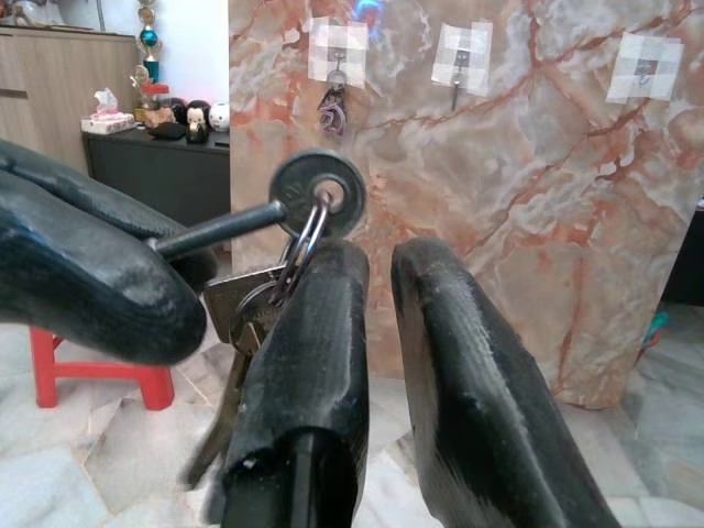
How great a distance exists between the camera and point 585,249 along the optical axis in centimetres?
88.4

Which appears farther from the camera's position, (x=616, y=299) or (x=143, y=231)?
(x=616, y=299)

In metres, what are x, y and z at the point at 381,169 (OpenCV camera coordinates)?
(0.055, -0.160, 0.887)

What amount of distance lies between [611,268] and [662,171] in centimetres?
20.4

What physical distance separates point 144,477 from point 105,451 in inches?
5.28

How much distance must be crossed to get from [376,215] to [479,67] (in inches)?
13.12

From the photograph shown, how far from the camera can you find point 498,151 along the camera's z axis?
0.847m

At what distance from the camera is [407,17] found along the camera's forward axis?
2.614ft

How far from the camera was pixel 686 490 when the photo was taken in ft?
3.533

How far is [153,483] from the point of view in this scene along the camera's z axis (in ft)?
3.232

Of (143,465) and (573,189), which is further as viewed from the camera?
(143,465)

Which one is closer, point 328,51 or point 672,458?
point 328,51

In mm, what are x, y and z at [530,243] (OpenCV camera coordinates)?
(358, -13, 895)

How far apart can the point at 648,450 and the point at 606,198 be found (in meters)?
0.778

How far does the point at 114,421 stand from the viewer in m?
1.126

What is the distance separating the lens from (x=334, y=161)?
0.411ft

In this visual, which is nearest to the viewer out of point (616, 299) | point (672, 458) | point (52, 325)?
point (52, 325)

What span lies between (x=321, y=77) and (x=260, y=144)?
18.2 centimetres

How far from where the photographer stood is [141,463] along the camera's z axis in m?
1.027

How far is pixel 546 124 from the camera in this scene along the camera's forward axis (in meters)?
0.822

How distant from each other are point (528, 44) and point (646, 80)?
21.6 centimetres

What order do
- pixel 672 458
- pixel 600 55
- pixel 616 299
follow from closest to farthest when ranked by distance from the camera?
pixel 600 55 < pixel 616 299 < pixel 672 458

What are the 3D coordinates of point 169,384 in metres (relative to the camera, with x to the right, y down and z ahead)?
(-0.500, 0.366, 1.194)
